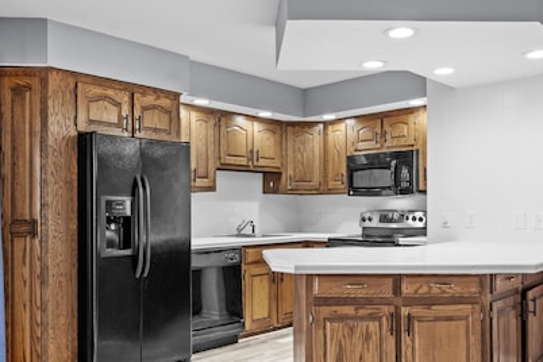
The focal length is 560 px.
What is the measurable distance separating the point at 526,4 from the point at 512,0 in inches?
2.8

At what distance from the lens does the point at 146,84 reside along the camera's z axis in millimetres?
4233

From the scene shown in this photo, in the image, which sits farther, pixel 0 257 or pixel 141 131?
pixel 141 131

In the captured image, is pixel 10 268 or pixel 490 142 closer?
pixel 10 268

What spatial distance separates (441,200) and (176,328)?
2325 millimetres

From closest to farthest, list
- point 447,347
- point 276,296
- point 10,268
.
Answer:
point 447,347
point 10,268
point 276,296

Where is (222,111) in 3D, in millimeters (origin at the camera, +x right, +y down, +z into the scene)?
(-457, -639, 5269)

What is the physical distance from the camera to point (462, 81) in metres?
4.23

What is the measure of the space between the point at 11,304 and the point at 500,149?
360 centimetres

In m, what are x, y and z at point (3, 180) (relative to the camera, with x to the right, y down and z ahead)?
(-1.71, 0.00, 3.60)

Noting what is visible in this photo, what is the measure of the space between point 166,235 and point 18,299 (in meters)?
1.05

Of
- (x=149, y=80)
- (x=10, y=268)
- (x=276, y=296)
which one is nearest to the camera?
(x=10, y=268)

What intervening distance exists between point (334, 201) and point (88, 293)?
3184mm

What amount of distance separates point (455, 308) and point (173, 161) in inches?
86.8

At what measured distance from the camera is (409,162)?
16.9 feet

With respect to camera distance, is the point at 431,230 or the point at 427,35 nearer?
the point at 427,35

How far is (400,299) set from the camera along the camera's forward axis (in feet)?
9.79

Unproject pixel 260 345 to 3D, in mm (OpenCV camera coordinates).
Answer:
(-100, 1421, 4770)

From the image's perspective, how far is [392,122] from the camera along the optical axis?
536cm

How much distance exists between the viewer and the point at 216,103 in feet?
16.4

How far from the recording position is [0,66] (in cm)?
366

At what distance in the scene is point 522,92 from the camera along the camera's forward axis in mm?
4115

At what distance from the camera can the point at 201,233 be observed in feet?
17.7
